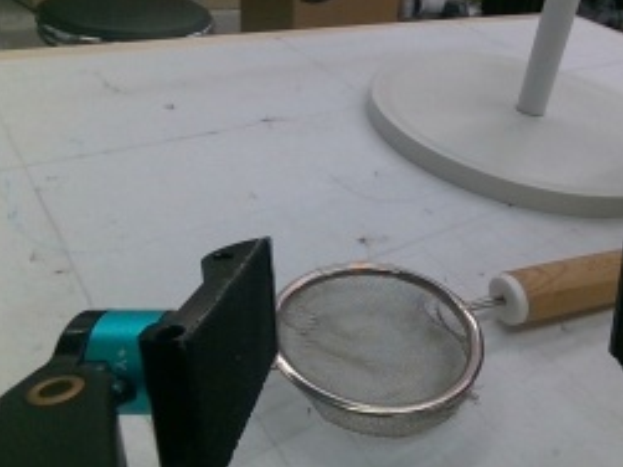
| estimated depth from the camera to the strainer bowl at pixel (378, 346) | 7.4 inches. |
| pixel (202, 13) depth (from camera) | 45.3 inches. |
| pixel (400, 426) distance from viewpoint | 6.3 inches. |
